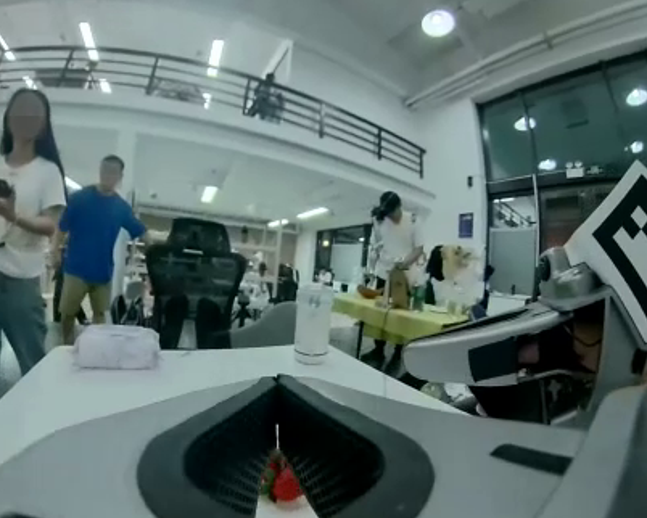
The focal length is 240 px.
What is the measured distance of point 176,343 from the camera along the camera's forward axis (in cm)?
106.6

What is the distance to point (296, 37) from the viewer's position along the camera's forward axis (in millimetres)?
3565

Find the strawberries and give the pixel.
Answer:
(287, 486)

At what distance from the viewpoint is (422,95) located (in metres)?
4.787

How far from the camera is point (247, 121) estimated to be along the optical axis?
113.09 inches

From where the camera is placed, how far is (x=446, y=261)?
4525mm

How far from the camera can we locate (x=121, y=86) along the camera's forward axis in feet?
7.289

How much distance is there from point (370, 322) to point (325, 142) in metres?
2.919

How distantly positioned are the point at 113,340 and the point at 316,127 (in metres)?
4.261

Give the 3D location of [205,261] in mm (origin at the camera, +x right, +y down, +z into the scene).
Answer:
(-582, 13, 1109)

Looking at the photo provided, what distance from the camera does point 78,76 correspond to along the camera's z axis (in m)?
1.828

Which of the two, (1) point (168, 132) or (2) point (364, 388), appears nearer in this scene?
(2) point (364, 388)

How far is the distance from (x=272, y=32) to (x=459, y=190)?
4580 millimetres

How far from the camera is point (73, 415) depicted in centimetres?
18.5

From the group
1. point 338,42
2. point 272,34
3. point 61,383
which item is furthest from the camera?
point 338,42

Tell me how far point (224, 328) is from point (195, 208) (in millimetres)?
4201

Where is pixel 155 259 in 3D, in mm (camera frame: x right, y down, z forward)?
(-820, 5, 1013)

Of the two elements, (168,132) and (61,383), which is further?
(168,132)
